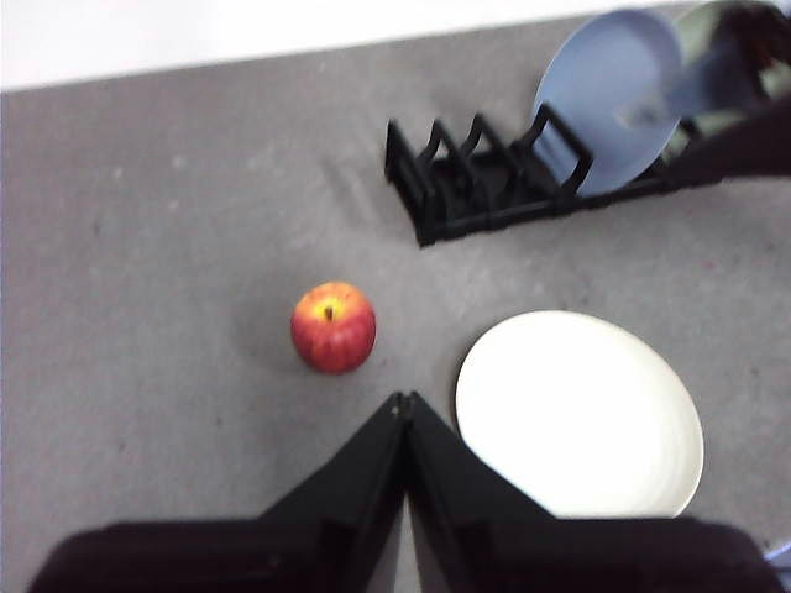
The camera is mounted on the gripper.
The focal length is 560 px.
Operator: I need the width of the apple at (331, 326).
Robot: 2.7 in
Operator: Seen from the camera, which is farther off, the apple at (331, 326) or the rack at (482, 199)?
Robot: the rack
Operator: What is the depth value of the plate at (580, 414)?
Robot: 19.0 in
